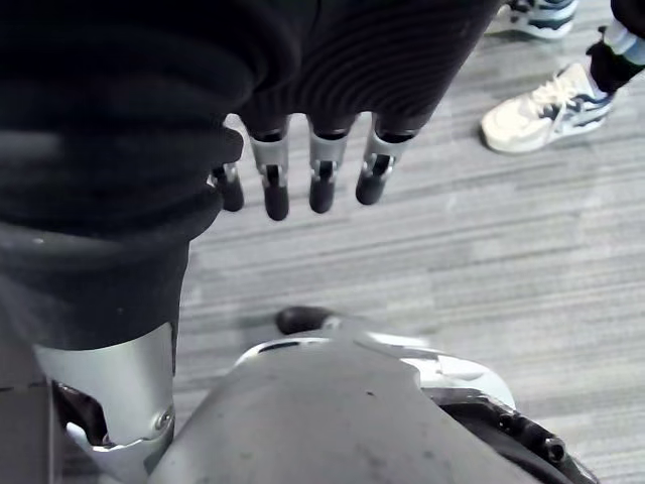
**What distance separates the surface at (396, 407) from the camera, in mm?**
approximately 108 mm

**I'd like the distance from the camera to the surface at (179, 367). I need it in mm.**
approximately 592 mm

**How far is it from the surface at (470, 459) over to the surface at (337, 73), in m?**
approximately 0.113 m

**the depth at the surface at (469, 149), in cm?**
approximately 60.8 cm

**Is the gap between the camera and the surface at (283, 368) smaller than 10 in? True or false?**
true

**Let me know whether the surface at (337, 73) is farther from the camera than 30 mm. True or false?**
true

